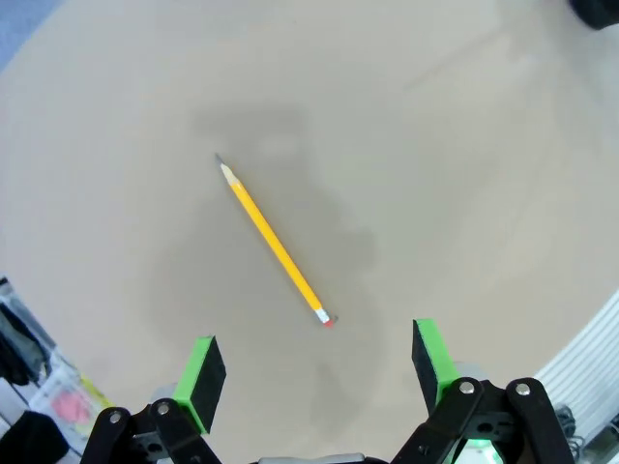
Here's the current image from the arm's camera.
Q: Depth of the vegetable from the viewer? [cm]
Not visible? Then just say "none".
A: none
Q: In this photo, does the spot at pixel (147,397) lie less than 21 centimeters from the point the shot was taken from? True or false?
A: False.
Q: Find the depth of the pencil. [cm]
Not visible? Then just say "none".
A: 26.4 centimeters.
